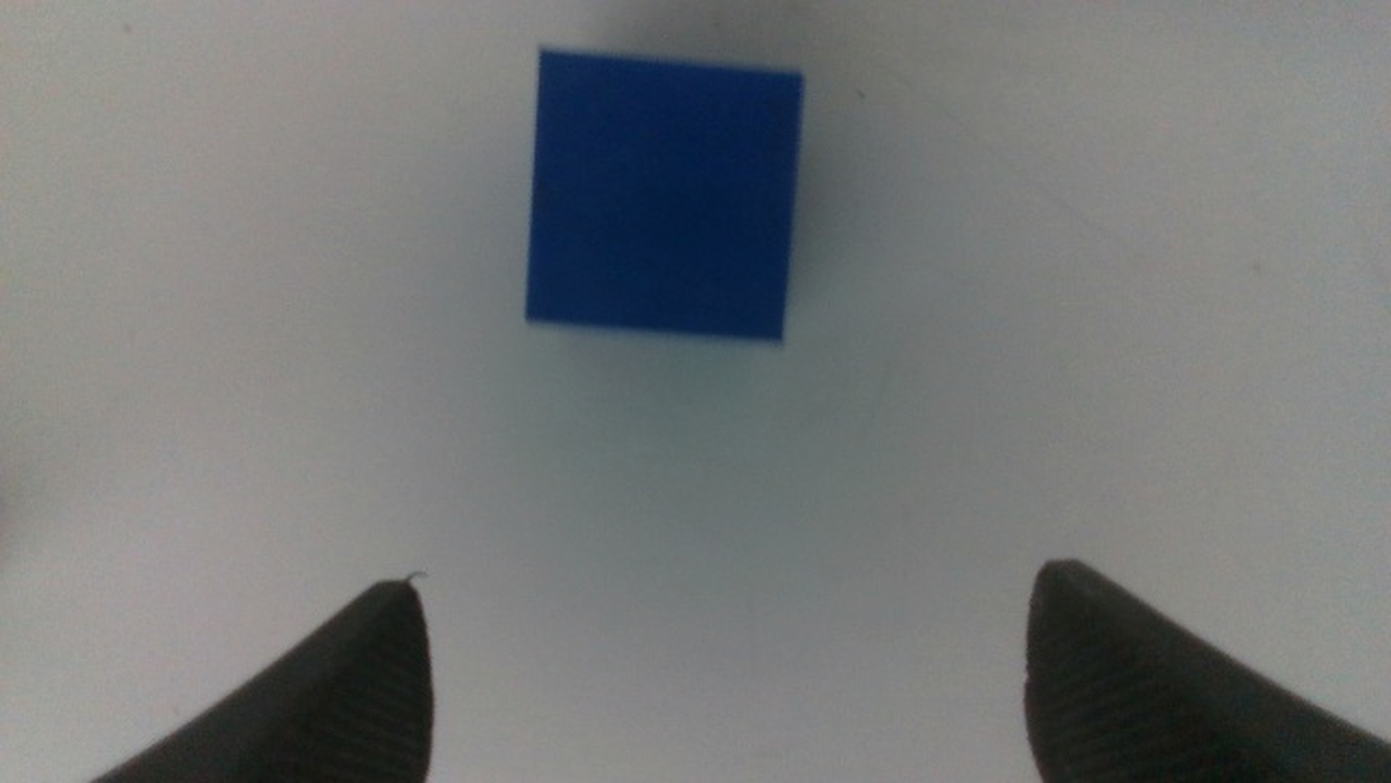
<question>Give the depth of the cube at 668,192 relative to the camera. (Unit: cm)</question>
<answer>17.9 cm</answer>
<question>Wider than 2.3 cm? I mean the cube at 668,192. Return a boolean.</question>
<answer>true</answer>
